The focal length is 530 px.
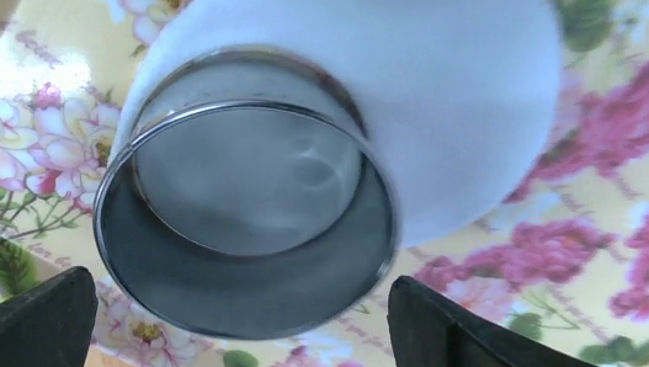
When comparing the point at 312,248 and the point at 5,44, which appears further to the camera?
the point at 312,248

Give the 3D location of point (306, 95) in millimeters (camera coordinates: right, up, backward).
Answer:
(-5, 20, -123)

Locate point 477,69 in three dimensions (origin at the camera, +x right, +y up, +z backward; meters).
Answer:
(0.036, 0.027, -0.136)

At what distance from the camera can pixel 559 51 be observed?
137 mm

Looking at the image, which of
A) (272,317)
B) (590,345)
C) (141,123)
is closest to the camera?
(141,123)

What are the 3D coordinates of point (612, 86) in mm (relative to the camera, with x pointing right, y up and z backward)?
(79, 26, -158)

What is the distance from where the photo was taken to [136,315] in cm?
17.6

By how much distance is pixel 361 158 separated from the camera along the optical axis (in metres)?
0.151

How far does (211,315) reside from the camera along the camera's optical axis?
0.141 metres

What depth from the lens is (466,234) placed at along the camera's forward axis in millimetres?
177

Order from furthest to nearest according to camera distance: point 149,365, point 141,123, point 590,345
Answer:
point 590,345
point 149,365
point 141,123

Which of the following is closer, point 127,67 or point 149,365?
point 127,67

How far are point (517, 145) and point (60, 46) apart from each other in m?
0.123

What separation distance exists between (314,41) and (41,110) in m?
0.075

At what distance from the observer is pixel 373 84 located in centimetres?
13.6

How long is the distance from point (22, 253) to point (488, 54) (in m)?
0.145

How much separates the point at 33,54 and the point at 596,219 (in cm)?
17.6

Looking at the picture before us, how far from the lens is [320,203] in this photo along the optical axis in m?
0.158

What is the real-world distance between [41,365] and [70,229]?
71mm

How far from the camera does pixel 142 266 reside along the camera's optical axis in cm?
13.6

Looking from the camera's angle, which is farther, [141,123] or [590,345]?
[590,345]

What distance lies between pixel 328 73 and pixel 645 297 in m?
0.154

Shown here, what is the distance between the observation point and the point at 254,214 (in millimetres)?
157
